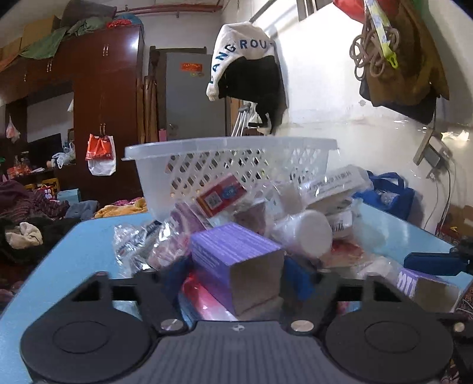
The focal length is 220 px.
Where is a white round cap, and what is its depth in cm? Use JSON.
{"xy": [313, 233], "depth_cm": 17.1}
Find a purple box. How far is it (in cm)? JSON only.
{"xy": [233, 253], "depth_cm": 11.7}
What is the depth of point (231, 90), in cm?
125.1
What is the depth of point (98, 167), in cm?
203.6
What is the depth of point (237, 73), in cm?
121.1
